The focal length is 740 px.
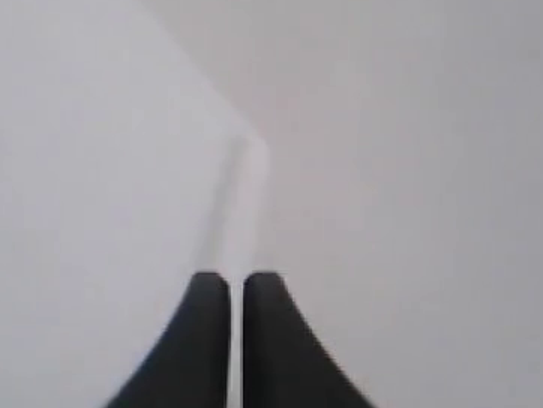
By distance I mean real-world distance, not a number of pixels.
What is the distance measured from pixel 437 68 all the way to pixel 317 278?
0.185 m

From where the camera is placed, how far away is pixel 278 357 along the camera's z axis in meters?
0.091

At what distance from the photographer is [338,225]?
0.553m

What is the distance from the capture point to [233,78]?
1.658 ft

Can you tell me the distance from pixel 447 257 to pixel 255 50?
0.208 metres

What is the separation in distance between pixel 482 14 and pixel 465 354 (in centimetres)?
26.5

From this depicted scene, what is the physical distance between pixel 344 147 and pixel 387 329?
0.504ft

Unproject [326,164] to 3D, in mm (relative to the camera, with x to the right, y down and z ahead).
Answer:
(39, -29, 532)

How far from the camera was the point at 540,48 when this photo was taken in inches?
18.79

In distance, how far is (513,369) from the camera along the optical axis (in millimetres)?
593

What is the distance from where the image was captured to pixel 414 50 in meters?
0.483

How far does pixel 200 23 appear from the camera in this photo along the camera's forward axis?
0.487 meters

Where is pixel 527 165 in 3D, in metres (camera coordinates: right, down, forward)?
(0.176, -0.027, 0.516)

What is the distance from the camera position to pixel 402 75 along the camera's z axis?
0.493 m

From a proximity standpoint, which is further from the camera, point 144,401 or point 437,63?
point 437,63

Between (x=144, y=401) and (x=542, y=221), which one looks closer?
(x=144, y=401)

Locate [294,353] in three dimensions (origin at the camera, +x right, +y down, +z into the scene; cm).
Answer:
(0.3, 1.8, 9.3)

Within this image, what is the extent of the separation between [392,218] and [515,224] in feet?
0.281

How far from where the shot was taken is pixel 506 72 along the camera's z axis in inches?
19.13

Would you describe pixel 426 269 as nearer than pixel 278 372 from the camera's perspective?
No

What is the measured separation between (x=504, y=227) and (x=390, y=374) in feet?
0.498
